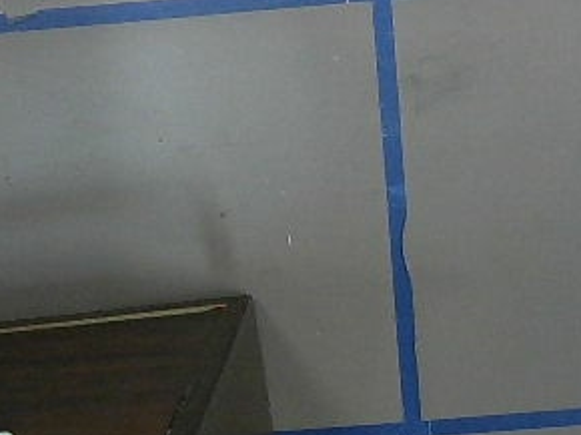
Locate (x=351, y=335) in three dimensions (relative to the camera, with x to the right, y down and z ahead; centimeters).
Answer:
(3.3, 6.3, 50.3)

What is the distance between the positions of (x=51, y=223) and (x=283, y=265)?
0.124 meters

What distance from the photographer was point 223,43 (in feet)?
1.541

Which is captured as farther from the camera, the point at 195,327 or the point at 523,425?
the point at 523,425

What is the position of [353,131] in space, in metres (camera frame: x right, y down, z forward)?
(0.032, -0.044, 0.475)

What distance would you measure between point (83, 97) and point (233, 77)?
0.255ft

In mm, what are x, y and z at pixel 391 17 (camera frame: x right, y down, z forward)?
(51, -100, 459)

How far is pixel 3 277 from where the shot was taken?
0.511 m

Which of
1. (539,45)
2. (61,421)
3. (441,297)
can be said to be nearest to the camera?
(61,421)

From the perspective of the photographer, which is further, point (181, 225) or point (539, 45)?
point (181, 225)

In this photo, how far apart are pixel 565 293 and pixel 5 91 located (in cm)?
31.0

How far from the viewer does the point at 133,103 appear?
482 mm

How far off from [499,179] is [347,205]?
0.080 metres

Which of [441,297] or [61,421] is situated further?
[441,297]

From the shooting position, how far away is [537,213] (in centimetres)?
47.7

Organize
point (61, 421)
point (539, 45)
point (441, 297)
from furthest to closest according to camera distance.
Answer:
1. point (441, 297)
2. point (539, 45)
3. point (61, 421)

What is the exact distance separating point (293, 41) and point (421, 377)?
0.633 feet

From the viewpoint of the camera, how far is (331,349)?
50.6cm

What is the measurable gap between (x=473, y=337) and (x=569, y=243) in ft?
0.236

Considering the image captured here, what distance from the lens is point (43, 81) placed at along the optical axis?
483 mm

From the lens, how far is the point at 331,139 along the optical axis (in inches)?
18.79

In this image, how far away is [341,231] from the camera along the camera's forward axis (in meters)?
0.489

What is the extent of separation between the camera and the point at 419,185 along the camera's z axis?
0.479 metres
